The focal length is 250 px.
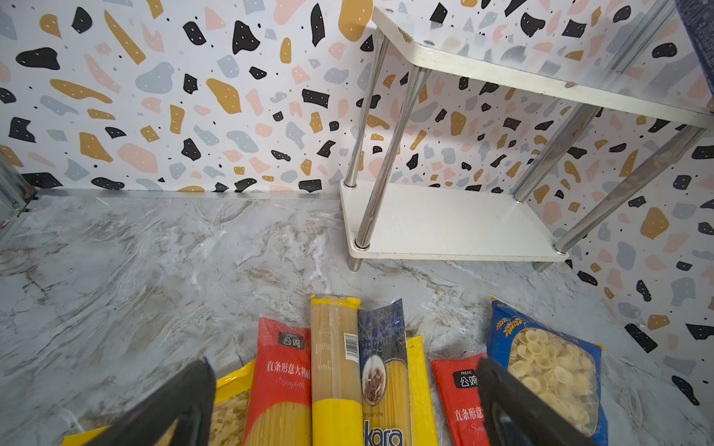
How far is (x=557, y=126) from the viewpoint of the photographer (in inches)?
26.69

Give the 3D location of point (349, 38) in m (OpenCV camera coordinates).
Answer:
(-0.005, -0.317, 0.429)

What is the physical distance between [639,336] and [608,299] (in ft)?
0.28

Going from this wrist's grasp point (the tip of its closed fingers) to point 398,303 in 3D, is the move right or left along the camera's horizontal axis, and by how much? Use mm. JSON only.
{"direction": "right", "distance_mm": 69}

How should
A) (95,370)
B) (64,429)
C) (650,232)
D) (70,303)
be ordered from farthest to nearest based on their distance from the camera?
(650,232), (70,303), (95,370), (64,429)

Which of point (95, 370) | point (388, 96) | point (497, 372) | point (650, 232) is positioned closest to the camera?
point (497, 372)

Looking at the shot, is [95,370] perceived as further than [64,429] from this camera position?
Yes

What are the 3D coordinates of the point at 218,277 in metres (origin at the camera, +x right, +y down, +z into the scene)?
(-0.224, 0.065, 0.419)

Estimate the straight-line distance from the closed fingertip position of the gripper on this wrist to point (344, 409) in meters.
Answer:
0.24

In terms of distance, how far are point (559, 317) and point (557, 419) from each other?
608 mm

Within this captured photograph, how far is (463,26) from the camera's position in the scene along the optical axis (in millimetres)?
458

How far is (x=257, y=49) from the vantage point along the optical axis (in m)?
0.41

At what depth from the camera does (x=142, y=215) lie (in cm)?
46.5

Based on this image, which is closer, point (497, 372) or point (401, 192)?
point (497, 372)

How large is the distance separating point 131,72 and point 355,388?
545 millimetres

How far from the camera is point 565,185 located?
27.70 inches

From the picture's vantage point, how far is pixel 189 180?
1.747ft

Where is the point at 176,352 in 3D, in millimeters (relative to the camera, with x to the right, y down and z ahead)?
(-238, 148, 338)

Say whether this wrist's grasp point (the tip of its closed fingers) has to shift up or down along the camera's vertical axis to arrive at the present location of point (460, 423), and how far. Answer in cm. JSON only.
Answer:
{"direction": "down", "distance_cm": 18.2}

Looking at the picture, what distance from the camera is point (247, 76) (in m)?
0.43

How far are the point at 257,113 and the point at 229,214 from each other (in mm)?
194

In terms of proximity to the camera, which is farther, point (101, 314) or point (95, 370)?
point (101, 314)

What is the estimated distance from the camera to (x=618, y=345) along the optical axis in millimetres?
511

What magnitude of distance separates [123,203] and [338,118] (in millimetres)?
440

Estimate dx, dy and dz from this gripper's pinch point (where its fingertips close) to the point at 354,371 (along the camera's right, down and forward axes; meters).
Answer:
(0.004, 0.116, 0.236)

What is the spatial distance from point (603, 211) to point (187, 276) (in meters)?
0.75

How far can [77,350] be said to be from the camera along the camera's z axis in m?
0.32
